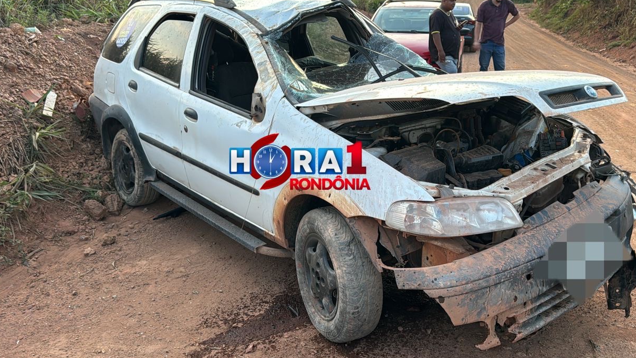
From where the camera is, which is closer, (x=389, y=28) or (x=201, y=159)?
(x=201, y=159)

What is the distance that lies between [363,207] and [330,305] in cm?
69

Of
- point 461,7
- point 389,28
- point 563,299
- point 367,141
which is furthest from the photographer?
point 461,7

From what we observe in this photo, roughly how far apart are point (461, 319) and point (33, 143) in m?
4.33

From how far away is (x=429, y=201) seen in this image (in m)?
2.43

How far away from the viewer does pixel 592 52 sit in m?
14.7

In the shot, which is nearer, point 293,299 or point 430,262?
point 430,262

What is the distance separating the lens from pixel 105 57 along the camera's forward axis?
494 cm

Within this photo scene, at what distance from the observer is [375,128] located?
3.19 metres

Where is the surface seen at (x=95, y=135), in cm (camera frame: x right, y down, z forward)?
(-237, -46, 577)

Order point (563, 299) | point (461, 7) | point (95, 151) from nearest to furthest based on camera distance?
point (563, 299) < point (95, 151) < point (461, 7)

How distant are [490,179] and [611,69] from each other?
10911 mm

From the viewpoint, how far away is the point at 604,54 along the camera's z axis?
13990 millimetres

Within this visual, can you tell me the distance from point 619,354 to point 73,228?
423 cm

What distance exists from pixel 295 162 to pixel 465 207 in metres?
1.01

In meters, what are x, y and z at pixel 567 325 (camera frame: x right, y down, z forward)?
(1.45, 0.85, 2.98)

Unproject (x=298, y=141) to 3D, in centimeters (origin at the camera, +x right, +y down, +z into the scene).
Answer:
(-11, -21, 295)

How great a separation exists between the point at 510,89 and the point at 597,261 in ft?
3.16

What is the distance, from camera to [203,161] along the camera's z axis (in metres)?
3.67

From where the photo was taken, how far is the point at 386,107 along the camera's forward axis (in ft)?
10.3

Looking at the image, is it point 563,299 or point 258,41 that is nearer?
point 563,299

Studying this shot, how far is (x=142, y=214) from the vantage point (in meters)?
4.92

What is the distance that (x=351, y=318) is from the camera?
2762mm
